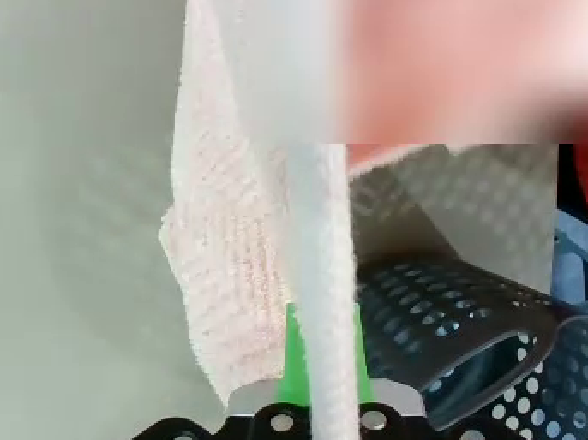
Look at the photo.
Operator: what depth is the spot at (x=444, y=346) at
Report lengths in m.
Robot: 0.323 m.
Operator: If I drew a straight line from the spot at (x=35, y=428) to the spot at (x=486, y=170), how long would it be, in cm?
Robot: 45.1 cm.
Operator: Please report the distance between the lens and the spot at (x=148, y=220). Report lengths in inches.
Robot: 18.2 in.
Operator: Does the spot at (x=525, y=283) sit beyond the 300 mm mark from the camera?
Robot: Yes.
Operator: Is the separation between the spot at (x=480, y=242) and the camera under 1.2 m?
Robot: Yes.
